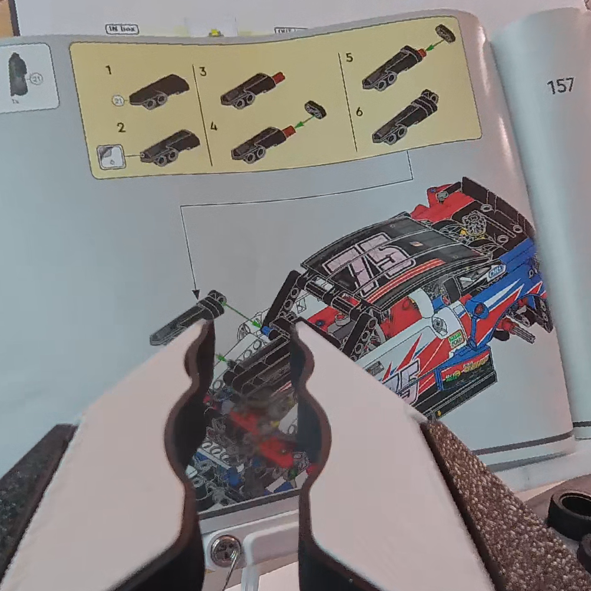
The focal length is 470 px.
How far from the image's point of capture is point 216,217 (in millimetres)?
190

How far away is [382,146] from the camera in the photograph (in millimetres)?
214

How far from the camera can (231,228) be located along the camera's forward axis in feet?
0.63

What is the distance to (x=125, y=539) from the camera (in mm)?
64

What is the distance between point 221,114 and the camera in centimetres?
20.3

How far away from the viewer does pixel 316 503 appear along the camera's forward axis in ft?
0.24

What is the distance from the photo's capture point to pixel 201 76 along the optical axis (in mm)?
205

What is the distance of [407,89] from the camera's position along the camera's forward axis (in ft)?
0.72

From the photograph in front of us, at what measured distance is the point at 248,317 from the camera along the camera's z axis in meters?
0.18

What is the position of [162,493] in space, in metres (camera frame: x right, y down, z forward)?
(-0.023, 0.033, 0.073)
